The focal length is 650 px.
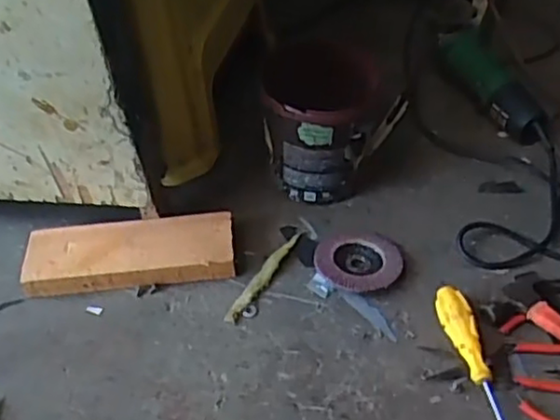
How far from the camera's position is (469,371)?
65.9 cm

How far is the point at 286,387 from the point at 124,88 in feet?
1.278

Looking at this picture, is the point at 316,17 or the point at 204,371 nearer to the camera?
the point at 204,371

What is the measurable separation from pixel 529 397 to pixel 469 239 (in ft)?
0.646

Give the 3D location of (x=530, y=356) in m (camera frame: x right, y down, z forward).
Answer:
(0.253, 0.148, 0.675)

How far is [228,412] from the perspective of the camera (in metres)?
0.639

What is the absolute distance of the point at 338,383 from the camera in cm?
66.1

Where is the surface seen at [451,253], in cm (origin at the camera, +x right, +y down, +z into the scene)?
(19.9, 5.0, 76.8)

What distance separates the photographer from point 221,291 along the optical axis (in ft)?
2.424

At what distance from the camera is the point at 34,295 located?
0.731 m

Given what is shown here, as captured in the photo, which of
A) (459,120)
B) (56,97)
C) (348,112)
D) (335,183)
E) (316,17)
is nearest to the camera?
(56,97)

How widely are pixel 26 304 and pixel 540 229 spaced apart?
23.81 inches

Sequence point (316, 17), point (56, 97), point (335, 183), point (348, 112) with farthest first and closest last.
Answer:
1. point (316, 17)
2. point (335, 183)
3. point (348, 112)
4. point (56, 97)

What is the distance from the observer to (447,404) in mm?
642

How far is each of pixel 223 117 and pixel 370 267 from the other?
266mm

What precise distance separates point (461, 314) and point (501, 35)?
20.84 inches

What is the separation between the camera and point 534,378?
2.162ft

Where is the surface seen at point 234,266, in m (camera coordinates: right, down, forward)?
(-0.052, 0.063, 0.733)

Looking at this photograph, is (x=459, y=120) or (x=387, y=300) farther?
(x=459, y=120)

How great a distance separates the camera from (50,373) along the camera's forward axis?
673 mm

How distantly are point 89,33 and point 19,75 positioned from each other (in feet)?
0.325

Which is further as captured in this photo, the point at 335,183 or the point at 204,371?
the point at 335,183

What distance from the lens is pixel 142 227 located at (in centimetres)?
76.0
